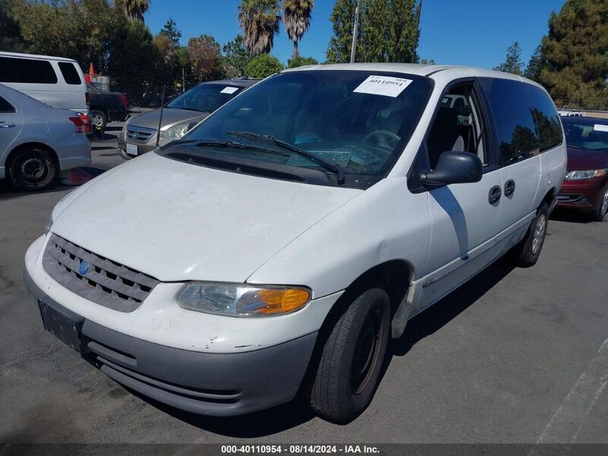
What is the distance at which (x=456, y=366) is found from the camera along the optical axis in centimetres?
352

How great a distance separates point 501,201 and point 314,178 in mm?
1828

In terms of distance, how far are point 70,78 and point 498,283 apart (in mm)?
10698

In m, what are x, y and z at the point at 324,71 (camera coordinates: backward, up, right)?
(-3.87, 1.13, 0.15)

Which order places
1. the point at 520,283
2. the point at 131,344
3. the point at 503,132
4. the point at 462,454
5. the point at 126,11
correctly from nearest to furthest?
the point at 131,344 → the point at 462,454 → the point at 503,132 → the point at 520,283 → the point at 126,11

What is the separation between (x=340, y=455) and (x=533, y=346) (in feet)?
6.57

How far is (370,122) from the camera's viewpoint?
3.29 m

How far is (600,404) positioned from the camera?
318cm

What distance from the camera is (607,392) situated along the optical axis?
332 centimetres

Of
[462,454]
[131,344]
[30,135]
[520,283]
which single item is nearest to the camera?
[131,344]

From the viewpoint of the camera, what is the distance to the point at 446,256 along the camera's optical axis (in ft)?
10.9

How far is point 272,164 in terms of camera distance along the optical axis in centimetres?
301

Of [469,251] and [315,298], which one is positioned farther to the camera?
[469,251]

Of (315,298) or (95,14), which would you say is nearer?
(315,298)

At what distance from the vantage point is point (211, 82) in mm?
10702

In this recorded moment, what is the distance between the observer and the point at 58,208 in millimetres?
3101

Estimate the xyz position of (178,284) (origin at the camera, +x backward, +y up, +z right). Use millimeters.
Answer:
(-2271, -241, -536)

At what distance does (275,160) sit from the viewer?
3.06m

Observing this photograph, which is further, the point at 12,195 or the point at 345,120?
the point at 12,195

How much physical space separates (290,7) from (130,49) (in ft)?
40.2

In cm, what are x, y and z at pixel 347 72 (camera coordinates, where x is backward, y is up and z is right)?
(-374, 109, 31)

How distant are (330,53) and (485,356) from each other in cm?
2384

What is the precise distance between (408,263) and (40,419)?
81.9 inches
